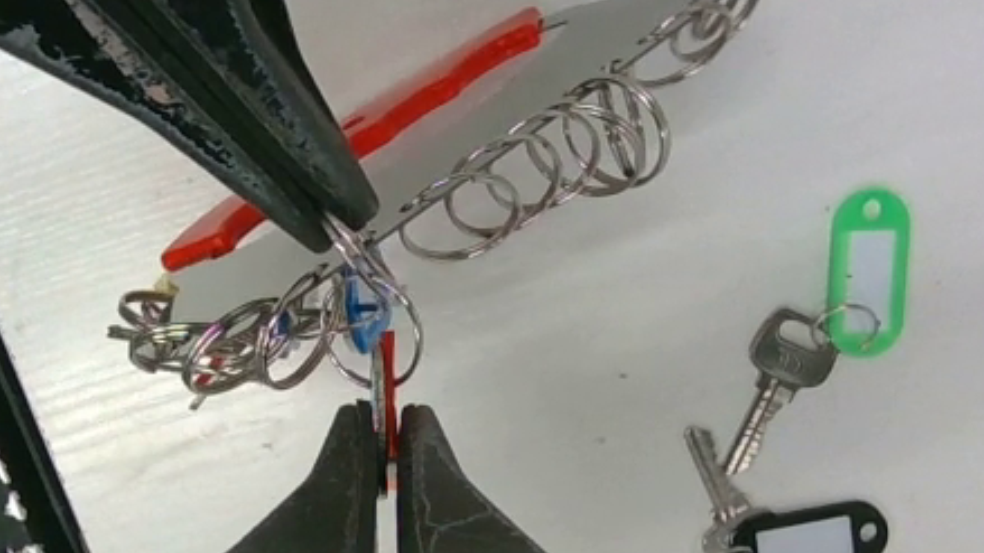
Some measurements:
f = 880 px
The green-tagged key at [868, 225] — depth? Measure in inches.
around 9.7 in

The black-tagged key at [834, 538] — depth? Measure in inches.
around 10.5 in

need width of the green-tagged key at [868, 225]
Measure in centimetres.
around 2.2 cm

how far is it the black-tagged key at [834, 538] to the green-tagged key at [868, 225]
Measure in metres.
around 0.096 m

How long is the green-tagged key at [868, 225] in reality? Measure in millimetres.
around 48 mm

